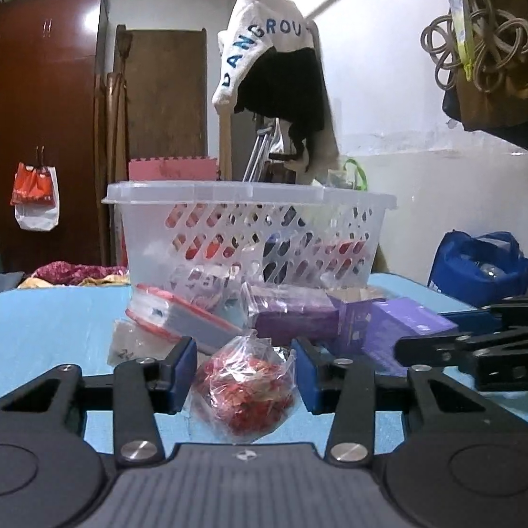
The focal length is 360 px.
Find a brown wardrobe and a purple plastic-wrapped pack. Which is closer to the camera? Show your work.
Brown wardrobe: at (40, 49), depth ~ 185.4 cm
Purple plastic-wrapped pack: at (284, 314), depth ~ 24.5 cm
Comparison: 24.5 < 185.4
Closer: purple plastic-wrapped pack
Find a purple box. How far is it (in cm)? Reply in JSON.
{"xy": [398, 318], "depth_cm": 21.4}
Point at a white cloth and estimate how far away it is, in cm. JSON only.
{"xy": [265, 21], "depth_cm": 123.4}
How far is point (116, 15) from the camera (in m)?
2.387
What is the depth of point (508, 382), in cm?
12.3
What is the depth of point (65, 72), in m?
1.970
